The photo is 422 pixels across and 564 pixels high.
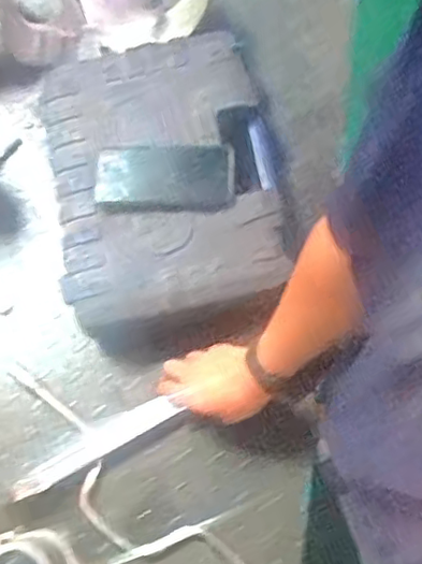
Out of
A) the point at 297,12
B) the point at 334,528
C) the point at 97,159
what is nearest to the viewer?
the point at 334,528

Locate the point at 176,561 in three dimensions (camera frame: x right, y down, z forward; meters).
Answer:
(-0.039, 0.316, 0.735)

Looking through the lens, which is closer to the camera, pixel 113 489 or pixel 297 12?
pixel 113 489

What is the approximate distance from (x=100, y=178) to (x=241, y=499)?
411 mm

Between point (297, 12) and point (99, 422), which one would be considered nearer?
point (99, 422)

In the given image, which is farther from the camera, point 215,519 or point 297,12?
point 297,12

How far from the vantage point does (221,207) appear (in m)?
0.798

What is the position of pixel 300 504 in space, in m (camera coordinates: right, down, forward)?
(0.103, 0.256, 0.751)

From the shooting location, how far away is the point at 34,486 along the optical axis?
0.758 meters

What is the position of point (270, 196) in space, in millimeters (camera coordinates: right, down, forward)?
(70, -99, 799)

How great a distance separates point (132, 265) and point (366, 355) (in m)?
0.392

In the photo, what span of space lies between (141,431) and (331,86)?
1.662 feet

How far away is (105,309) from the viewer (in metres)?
0.769

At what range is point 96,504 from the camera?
75.1cm

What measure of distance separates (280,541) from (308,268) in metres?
0.349

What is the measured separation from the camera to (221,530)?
748mm

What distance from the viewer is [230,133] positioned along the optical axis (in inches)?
32.24

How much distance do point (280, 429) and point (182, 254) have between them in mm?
235

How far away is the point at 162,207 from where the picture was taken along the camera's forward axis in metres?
0.804

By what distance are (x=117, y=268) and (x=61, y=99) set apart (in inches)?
9.40

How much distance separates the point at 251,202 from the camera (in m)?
0.792

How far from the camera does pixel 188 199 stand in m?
0.805

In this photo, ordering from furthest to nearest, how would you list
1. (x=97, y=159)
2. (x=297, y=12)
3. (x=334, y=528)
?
(x=297, y=12) → (x=97, y=159) → (x=334, y=528)
